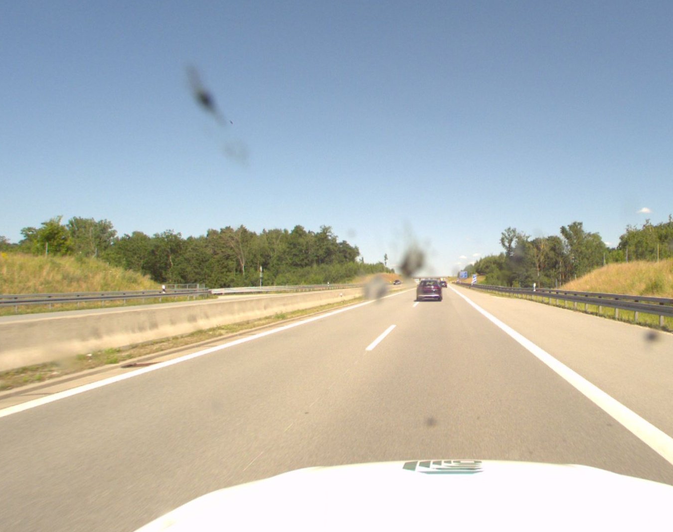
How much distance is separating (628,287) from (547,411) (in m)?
23.0

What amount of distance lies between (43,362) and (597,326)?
13.9 m

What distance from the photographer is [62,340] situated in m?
10.3

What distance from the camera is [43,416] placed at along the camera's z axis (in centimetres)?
647

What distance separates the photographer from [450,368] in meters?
8.08

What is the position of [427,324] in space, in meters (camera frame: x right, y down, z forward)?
(3.26, 2.01, 16.34)

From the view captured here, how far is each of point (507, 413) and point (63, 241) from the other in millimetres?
45893

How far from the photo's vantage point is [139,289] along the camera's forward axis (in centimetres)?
4277

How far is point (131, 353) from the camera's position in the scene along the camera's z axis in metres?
11.0

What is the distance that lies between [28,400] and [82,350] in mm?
3351

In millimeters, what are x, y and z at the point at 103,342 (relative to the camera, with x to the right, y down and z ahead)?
(-4617, 1587, 11243)

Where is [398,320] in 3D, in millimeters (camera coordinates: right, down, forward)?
(2580, 2119, 18969)

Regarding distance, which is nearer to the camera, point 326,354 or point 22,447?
point 22,447

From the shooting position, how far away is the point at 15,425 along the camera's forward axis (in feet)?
20.1

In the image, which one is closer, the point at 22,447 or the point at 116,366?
the point at 22,447

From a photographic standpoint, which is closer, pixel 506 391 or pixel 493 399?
pixel 493 399

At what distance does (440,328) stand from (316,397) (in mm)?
9340

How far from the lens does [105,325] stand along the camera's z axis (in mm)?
11514

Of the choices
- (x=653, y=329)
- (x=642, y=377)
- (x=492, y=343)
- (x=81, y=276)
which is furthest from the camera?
(x=81, y=276)

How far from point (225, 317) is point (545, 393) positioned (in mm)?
12515

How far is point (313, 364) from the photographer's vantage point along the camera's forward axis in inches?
364

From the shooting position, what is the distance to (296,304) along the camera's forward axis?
24534 mm

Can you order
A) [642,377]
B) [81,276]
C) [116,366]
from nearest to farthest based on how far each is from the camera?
[642,377], [116,366], [81,276]
